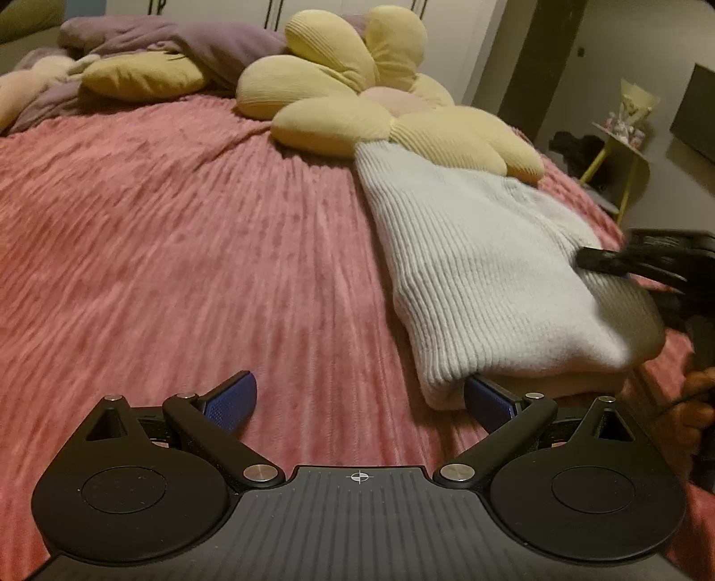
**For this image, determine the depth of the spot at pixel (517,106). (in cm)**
around 290.9 centimeters

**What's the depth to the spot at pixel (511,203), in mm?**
around 290 millimeters

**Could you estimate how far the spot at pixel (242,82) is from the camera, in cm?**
around 45.2 centimeters

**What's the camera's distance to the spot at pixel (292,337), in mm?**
around 178 millimeters

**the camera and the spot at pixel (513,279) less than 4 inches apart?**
no

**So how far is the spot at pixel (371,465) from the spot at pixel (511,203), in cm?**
around 26.6 centimeters

